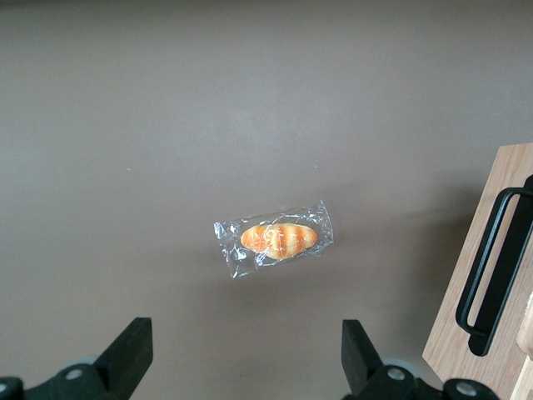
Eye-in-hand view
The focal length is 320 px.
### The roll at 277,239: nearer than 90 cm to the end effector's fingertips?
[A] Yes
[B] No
[A] Yes

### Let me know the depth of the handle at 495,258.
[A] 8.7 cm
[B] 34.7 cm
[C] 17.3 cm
[B] 34.7 cm

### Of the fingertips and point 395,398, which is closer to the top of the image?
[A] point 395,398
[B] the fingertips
[B] the fingertips

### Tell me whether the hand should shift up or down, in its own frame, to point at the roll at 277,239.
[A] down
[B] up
[A] down

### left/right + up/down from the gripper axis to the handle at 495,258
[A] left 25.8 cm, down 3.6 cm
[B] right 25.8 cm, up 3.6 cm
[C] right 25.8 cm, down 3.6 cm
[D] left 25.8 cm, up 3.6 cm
[C] right 25.8 cm, down 3.6 cm

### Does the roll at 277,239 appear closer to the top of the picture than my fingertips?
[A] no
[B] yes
[B] yes

